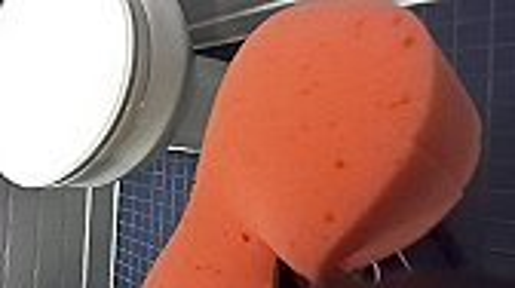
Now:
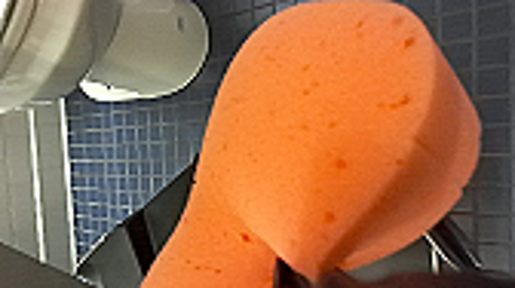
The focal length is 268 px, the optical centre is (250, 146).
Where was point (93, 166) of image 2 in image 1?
[140, 205]
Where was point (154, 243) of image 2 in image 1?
out of view
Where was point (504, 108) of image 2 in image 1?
out of view
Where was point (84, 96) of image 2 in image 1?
hidden
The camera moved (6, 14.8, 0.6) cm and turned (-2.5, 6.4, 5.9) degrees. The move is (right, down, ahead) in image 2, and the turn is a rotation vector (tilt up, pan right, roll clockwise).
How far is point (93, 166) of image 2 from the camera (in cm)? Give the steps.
Same point in image 1: (140, 205)
Lens distortion: small
Corrected for the turn = (140, 205) rotated by (2.5, -6.4, -5.9) degrees = (111, 209)
Shift in y = 209 - 166 = 43 px
Pixels from centre = 209 - 146 = 63 px
Depth = (focal length * move down - pixels from centre * move ahead) / shift = (268 * 14.8 - 63 * 0.6) / 43 = (3966.4 - 37.8) / 43 = 3928.6 / 43 = 91.4 cm
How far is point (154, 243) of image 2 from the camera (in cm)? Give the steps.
Same point in image 1: out of view, so can't triangulate
Depth ~ 52.0 cm
